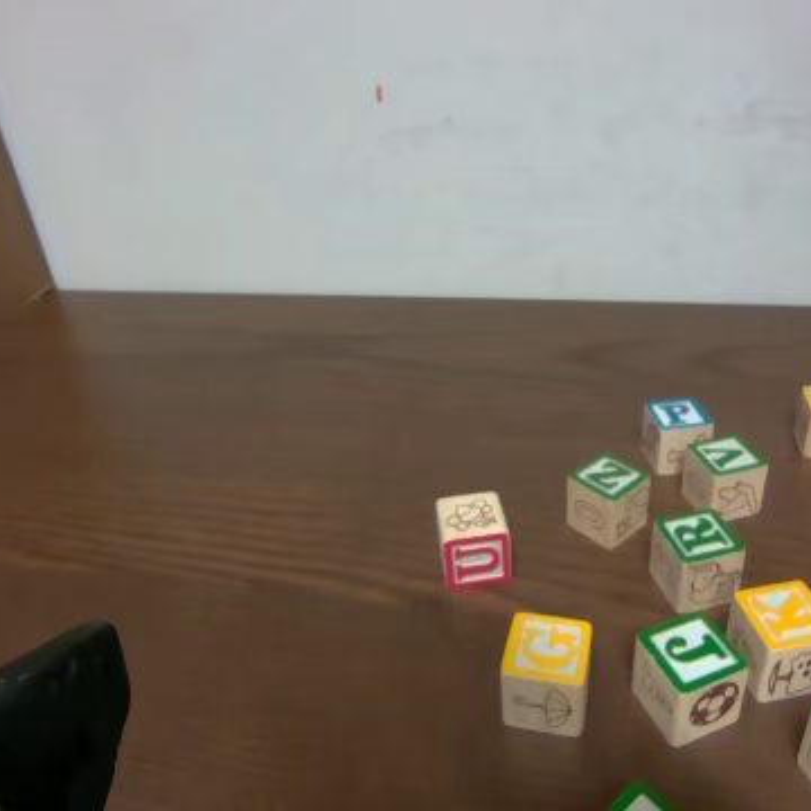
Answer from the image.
(1) 6 cm forward along the gripper axis — would that still leave it short of the pale picture cube near (787, 634)? Answer yes or no.
Solution: yes
(2) How big is the sideways gap from the hand to the pale picture cube near (787, 634), and which way?
Solution: Maybe 11.5 cm right.
